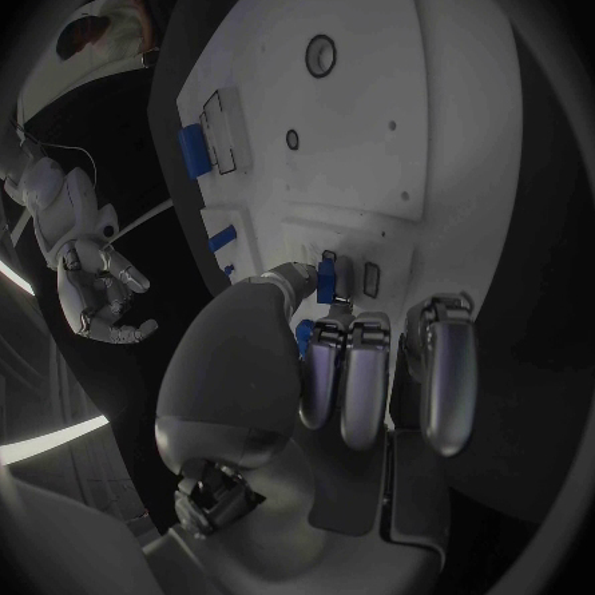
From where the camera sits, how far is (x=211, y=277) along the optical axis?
490mm

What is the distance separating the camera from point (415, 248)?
0.299 ft

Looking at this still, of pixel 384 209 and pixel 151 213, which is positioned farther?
pixel 151 213

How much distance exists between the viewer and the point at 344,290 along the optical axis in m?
0.128

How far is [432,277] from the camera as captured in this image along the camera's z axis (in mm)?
91

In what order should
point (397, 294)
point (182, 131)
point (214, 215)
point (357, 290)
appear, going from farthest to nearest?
point (214, 215)
point (182, 131)
point (357, 290)
point (397, 294)

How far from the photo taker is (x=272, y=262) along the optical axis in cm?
20.5

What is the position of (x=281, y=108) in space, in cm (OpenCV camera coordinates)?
(-1.0, -10.1, 9.6)

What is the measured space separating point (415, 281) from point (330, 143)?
0.273ft

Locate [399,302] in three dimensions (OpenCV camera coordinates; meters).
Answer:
(0.065, 0.003, 0.106)

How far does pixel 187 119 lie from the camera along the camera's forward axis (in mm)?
180

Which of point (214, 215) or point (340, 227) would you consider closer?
point (340, 227)

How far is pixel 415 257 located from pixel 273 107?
0.399 feet

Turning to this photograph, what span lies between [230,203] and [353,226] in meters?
0.164

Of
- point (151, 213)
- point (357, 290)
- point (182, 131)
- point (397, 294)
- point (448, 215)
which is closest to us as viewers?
point (448, 215)

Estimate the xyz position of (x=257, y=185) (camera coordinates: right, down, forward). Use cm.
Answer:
(-3.8, -8.7, 16.0)

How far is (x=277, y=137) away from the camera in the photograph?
0.111m

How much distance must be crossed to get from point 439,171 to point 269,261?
17.8 cm

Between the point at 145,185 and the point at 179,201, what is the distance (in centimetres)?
84.2

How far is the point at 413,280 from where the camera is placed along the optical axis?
100 mm

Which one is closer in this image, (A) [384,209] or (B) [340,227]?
(A) [384,209]

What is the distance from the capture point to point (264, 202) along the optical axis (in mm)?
165

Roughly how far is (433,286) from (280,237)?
13.6 centimetres
